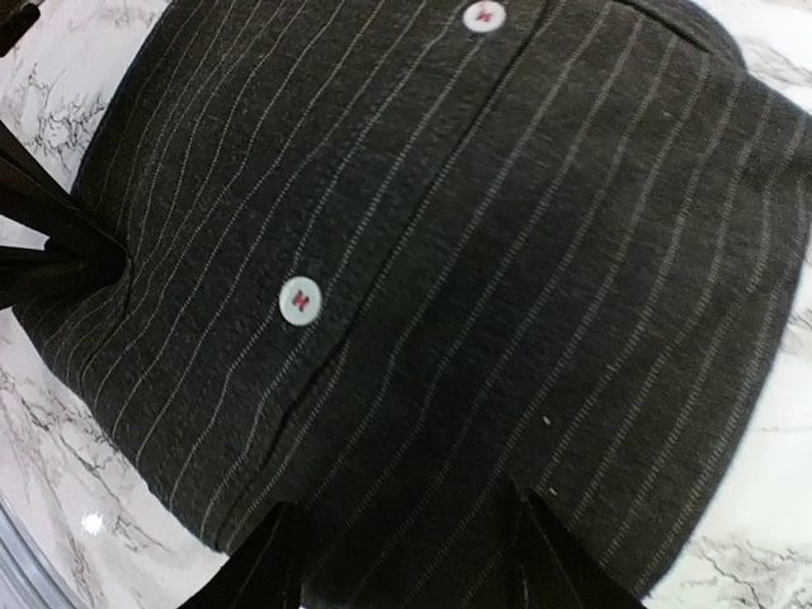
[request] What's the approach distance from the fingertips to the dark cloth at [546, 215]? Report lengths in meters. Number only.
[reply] 0.035
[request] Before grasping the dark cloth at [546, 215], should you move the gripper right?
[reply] yes
